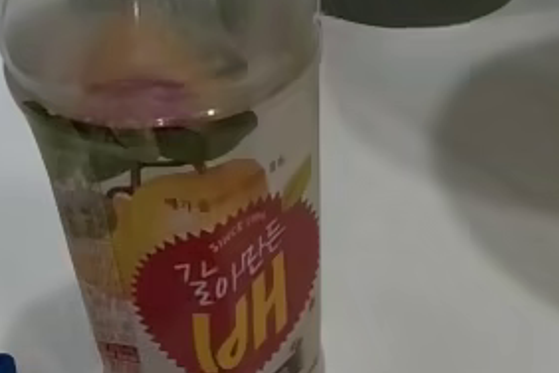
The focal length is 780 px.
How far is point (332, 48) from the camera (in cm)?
43.4
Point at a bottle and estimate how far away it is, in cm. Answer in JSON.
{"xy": [163, 52], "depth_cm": 14.0}
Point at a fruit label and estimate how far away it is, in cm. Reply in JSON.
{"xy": [201, 286], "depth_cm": 17.2}
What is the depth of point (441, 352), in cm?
27.3
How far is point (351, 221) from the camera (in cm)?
32.5
